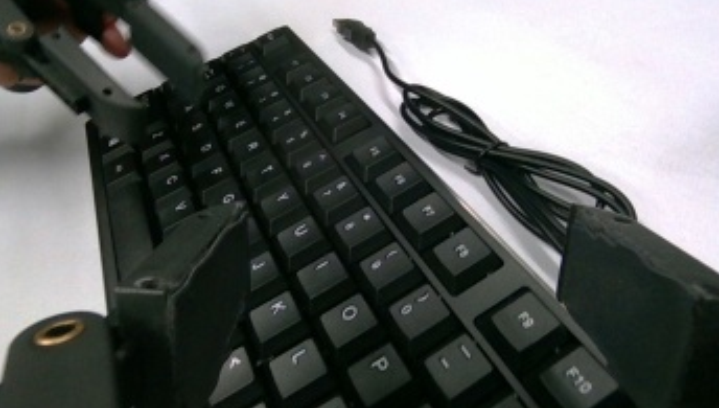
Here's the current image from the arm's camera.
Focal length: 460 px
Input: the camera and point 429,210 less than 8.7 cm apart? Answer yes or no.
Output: No.
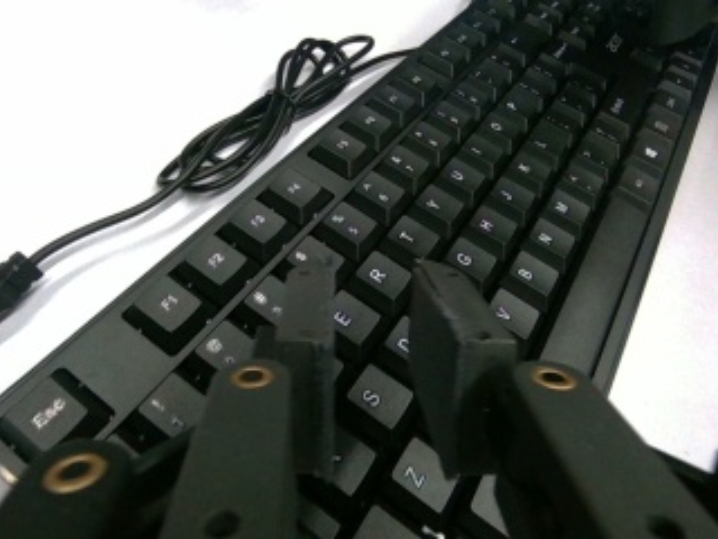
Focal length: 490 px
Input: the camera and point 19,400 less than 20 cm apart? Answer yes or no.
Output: Yes.
